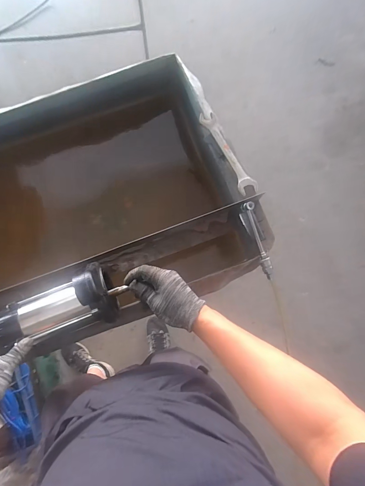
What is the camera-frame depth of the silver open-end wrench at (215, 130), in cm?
62.5
